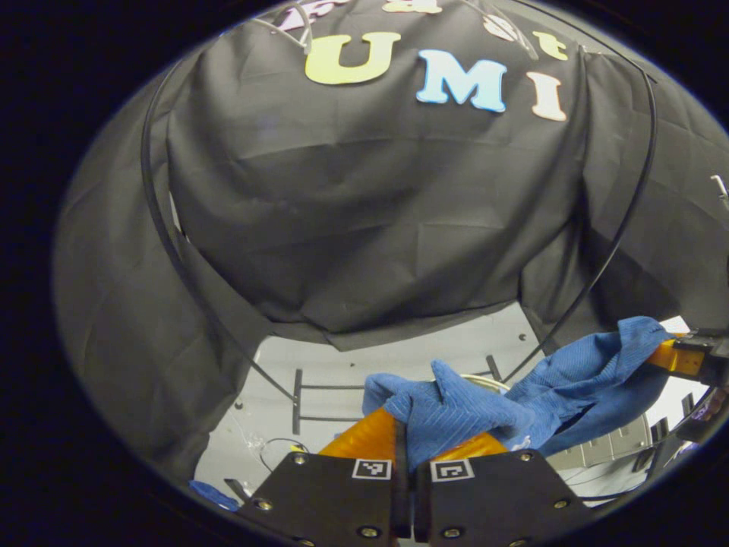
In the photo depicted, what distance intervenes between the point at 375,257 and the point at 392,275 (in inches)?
4.74

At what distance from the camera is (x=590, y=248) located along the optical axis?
29.84 inches

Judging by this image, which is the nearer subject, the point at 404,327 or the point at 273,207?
the point at 273,207

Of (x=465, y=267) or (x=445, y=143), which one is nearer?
(x=445, y=143)

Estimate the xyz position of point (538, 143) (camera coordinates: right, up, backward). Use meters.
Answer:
(0.620, 0.575, -0.610)

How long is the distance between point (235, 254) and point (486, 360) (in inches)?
48.14

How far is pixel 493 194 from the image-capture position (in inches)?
29.67

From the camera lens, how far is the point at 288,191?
0.72 metres

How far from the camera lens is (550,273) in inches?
39.42

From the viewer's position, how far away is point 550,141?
1.947 feet

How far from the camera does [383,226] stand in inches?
32.60

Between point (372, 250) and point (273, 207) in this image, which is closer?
point (273, 207)

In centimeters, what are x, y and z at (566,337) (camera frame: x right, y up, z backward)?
(103.8, -39.0, -89.6)

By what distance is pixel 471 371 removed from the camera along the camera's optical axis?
0.95 m

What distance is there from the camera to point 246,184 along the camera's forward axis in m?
0.69

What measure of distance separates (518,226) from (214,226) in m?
1.21

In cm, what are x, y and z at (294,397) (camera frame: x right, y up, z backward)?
(-33.4, -60.0, -89.9)

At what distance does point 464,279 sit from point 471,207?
392 mm

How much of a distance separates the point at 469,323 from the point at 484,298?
0.555 feet

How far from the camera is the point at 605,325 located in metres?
0.71

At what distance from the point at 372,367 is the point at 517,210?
3.284ft
